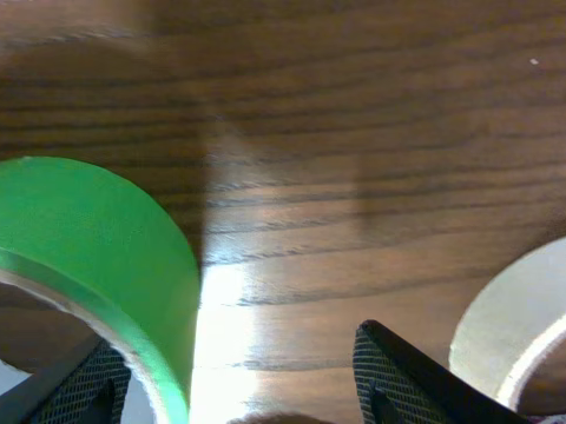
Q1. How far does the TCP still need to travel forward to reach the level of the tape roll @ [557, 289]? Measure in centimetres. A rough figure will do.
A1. 2 centimetres

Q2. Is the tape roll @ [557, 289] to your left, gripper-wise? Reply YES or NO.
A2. NO

